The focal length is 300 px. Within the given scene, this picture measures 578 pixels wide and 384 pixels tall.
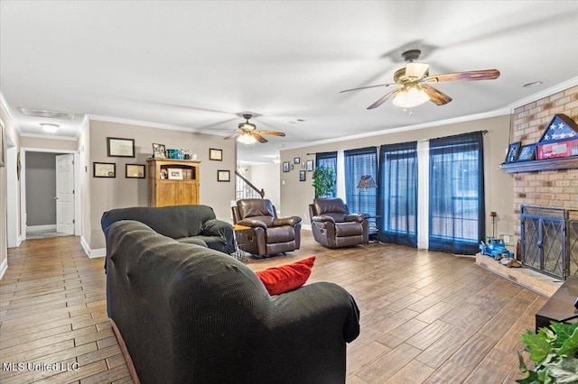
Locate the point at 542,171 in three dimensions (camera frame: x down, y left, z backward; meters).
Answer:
(-0.25, -3.14, -3.67)

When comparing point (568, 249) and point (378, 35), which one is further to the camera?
point (568, 249)

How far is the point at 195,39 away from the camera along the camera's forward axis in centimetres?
235

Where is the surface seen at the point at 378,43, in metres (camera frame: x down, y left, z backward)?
(-1.21, -0.73, -2.41)

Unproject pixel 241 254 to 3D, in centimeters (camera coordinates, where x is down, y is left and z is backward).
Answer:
(104, 79, -491)

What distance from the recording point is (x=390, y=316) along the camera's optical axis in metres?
2.58

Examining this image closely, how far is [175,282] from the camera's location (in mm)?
945

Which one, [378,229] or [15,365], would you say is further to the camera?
[378,229]

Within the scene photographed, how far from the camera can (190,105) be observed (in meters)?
4.14

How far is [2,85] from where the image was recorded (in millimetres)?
3346

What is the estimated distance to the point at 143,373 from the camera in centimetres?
145

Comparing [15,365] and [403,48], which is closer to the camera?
[15,365]

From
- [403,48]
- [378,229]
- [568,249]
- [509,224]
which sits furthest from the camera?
[378,229]

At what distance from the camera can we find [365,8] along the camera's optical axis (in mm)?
1946

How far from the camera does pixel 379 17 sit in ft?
6.70

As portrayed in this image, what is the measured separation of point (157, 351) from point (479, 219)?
199 inches

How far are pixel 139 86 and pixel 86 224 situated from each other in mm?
3211

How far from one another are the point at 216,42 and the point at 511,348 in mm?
3178

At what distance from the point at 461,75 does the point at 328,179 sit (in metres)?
4.61

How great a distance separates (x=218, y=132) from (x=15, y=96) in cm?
311

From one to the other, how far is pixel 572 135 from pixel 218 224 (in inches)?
163

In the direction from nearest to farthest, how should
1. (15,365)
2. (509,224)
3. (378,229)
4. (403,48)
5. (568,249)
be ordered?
(15,365) < (403,48) < (568,249) < (509,224) < (378,229)

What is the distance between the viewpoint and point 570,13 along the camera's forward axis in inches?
79.5
